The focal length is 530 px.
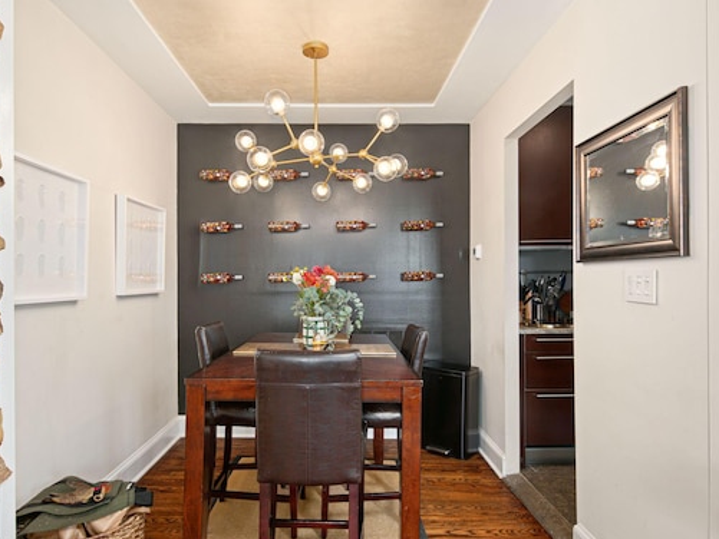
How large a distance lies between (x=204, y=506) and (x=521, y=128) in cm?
273

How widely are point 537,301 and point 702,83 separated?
253cm

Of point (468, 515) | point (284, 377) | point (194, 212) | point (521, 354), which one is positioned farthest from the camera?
point (194, 212)

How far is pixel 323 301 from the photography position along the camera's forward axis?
105 inches

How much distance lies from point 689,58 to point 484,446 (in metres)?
2.97

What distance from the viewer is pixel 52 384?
7.65 ft

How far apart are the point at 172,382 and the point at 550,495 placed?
113 inches

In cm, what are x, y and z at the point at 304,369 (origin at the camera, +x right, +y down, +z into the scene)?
(-20, 36, 189)

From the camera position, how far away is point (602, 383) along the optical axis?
225cm

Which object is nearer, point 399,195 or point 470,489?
point 470,489

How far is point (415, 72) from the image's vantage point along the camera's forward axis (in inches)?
134

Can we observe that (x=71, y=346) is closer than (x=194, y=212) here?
Yes

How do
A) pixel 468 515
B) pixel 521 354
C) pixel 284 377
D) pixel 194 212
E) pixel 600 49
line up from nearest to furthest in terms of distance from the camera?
1. pixel 284 377
2. pixel 600 49
3. pixel 468 515
4. pixel 521 354
5. pixel 194 212

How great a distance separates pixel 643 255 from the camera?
6.31ft

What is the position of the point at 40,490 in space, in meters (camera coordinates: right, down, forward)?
(-1.39, 0.97, 2.21)

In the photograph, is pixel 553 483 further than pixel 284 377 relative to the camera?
Yes

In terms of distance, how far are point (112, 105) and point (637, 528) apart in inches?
129

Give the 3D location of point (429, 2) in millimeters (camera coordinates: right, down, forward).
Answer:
(326, -1256, 2497)

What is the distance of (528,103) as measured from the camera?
3074 mm

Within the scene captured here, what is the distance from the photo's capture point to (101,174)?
9.42ft

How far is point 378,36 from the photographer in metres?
2.87

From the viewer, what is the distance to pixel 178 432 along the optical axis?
167 inches

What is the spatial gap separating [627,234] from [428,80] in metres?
1.95
